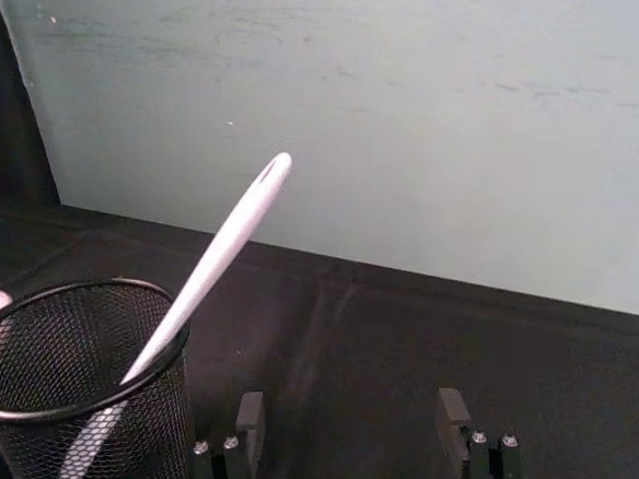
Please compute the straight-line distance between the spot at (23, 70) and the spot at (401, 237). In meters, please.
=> Just about 0.773 meters.
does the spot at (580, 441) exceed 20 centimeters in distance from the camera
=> yes
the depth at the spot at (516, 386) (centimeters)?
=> 31.5 centimeters, roughly.
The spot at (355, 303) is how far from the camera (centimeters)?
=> 38.3 centimeters, roughly.
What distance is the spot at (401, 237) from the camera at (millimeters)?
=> Roughly 765 millimeters.
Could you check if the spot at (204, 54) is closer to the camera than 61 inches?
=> yes
